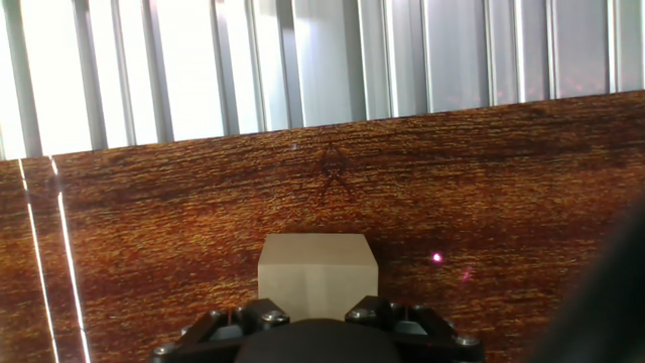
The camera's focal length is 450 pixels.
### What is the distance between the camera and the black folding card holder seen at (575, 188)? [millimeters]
not visible

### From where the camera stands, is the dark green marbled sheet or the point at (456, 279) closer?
can't see any dark green marbled sheet

### Range to the table seen at (484, 192)? [millimeters]
288 mm

### Along the viewing direction, how far away is the small block? [millimeters]
194 mm

